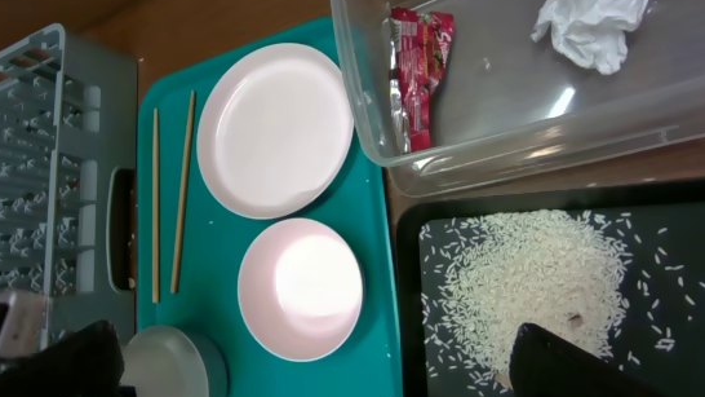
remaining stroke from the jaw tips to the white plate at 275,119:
36.7 centimetres
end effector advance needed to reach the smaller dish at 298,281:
25.4 centimetres
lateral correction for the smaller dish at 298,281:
Left
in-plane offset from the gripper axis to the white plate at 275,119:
Left: 4.3 centimetres / down: 4.6 centimetres
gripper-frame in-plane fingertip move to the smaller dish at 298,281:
Left: 1.6 centimetres / down: 17.1 centimetres
